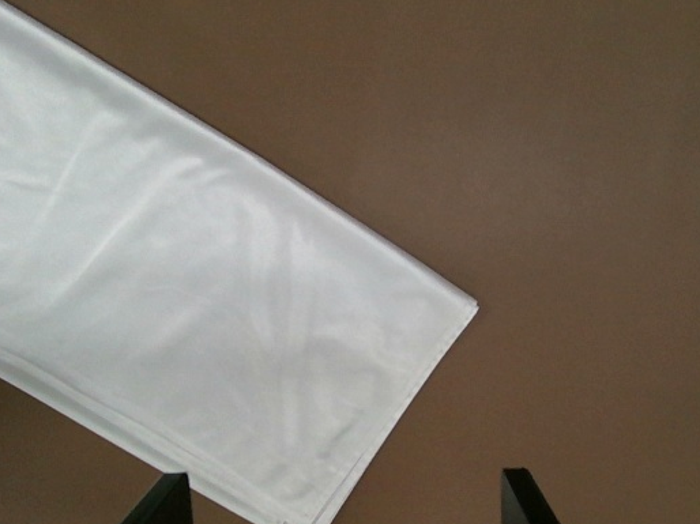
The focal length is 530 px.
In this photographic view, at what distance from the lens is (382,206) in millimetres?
572

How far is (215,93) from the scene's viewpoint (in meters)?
0.575

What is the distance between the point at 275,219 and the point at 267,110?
0.115 meters

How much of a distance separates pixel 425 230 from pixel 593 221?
182 mm

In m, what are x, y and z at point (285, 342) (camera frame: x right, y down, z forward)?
(-0.071, 0.089, 0.587)

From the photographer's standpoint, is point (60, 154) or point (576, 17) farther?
point (60, 154)

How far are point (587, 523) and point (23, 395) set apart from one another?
664mm

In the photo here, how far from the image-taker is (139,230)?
0.589 meters

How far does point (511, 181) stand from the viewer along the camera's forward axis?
0.561 metres

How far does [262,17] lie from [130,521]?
0.549 metres

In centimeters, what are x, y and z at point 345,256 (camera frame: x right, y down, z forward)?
(-0.5, -0.6, 57.5)

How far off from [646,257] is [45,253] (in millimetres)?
659

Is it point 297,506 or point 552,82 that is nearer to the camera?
point 552,82

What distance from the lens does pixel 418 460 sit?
0.588m

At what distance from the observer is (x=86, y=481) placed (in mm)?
614

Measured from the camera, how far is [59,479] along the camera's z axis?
24.24 inches

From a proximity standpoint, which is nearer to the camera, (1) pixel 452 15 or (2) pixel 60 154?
(1) pixel 452 15

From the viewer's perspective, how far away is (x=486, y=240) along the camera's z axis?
0.566m

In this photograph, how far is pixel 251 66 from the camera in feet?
1.873

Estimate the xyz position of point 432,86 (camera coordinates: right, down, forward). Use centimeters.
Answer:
(8.7, -18.5, 56.0)

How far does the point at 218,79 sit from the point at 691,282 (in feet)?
1.829
